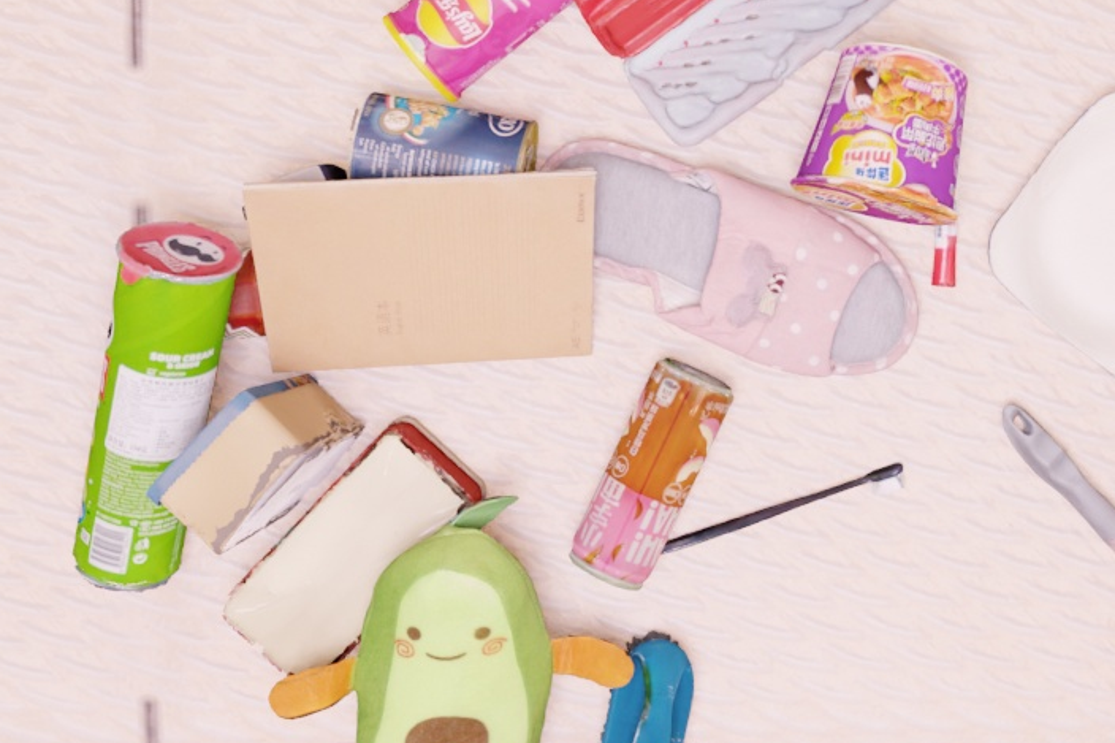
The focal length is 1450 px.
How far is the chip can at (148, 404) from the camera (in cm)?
91.3
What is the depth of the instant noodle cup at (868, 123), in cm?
94.2
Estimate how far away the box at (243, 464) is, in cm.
89.9
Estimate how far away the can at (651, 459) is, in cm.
96.6
